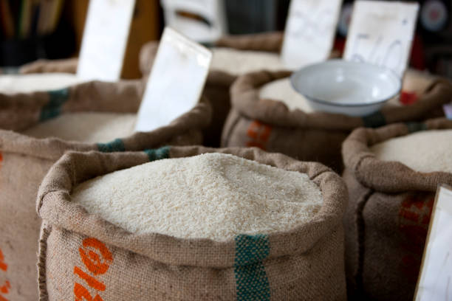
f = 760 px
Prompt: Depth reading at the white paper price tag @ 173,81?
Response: approximately 5.1 feet

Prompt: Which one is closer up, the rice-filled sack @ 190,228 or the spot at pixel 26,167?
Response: the rice-filled sack @ 190,228

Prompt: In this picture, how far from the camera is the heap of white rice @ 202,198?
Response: approximately 3.7 feet

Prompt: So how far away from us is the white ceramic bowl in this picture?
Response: approximately 5.6 feet

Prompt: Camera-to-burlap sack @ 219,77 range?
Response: approximately 6.2 feet

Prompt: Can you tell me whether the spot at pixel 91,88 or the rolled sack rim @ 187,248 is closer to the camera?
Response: the rolled sack rim @ 187,248

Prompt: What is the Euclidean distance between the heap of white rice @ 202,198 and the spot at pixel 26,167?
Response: approximately 1.2 feet

